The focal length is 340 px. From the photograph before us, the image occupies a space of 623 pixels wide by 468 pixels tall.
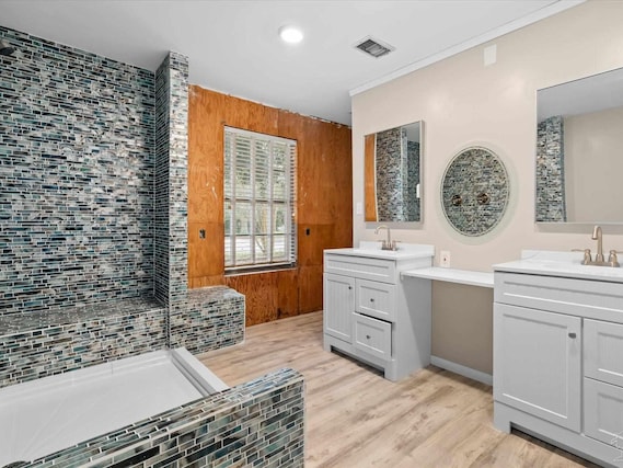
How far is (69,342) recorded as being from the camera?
2363mm

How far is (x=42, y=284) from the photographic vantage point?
266 centimetres

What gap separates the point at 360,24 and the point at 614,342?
2.32 meters

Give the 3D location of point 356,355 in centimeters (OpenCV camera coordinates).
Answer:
(36, 98, 273)

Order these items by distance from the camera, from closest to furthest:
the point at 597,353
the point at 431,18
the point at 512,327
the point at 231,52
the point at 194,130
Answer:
the point at 597,353, the point at 512,327, the point at 431,18, the point at 231,52, the point at 194,130

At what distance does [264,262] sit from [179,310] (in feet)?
4.31

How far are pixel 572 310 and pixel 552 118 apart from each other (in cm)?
121

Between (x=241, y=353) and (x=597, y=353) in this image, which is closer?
(x=597, y=353)

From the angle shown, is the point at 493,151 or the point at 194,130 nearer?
the point at 493,151

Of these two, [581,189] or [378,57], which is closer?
[581,189]

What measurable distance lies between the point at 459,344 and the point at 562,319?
3.44 ft

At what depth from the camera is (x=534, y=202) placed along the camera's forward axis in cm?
214

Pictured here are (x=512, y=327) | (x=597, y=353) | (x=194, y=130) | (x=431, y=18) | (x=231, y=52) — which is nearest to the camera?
(x=597, y=353)

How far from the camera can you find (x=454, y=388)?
231 centimetres

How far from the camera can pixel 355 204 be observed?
3.36m

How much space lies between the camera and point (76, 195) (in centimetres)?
279

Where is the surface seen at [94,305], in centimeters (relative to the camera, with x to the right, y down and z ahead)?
(-176, 58, 283)

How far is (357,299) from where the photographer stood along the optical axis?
8.92 feet

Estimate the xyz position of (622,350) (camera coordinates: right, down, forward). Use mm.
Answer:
(1339, 500, 1427)

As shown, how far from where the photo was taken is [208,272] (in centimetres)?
349

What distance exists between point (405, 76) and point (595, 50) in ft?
4.38

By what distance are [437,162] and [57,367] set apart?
308 cm

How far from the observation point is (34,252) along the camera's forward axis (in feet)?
8.62
